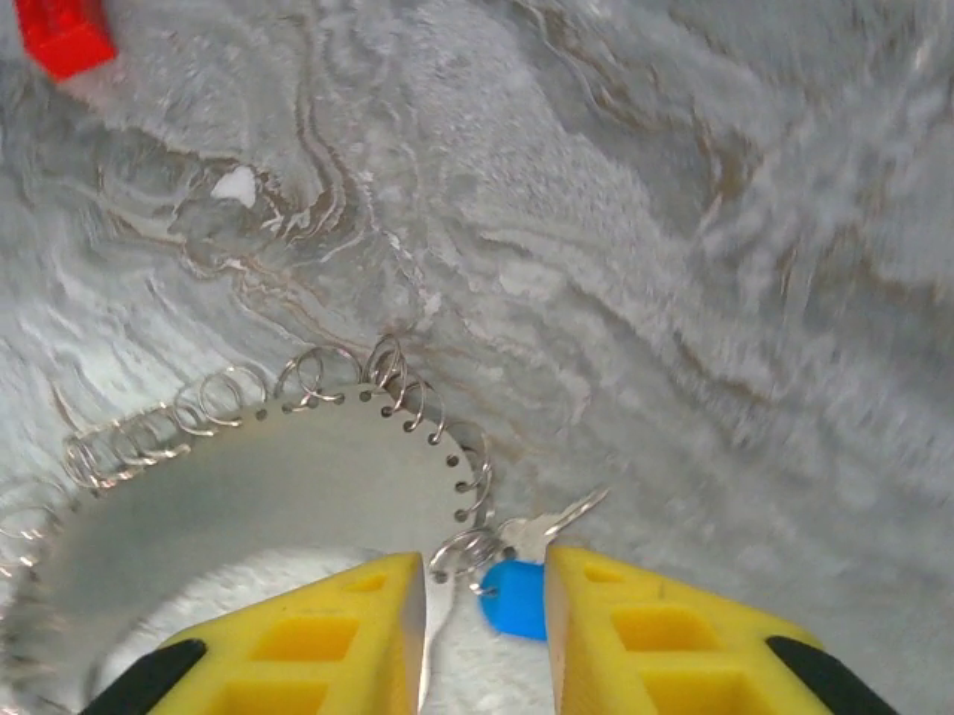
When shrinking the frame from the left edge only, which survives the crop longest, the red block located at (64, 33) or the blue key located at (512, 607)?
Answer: the blue key
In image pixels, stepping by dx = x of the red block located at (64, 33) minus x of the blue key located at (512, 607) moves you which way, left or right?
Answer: left
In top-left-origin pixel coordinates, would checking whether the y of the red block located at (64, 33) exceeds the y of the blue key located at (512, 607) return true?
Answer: no
